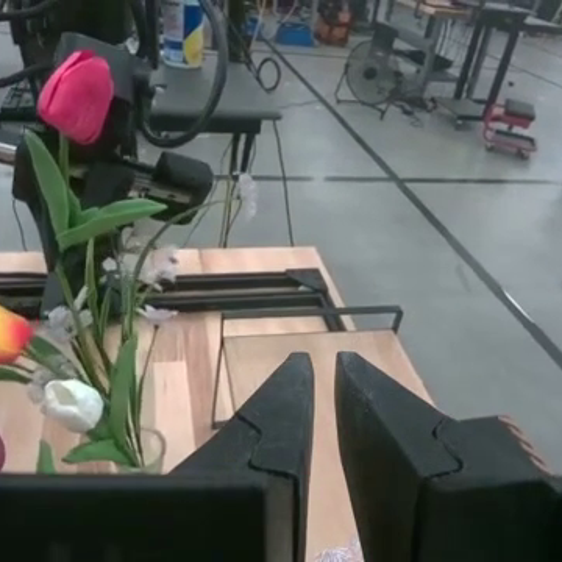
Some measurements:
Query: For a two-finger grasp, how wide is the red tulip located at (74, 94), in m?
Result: Somewhere near 0.038 metres.
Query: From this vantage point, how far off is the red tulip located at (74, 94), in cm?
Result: The camera is 27.1 centimetres from the red tulip located at (74, 94).
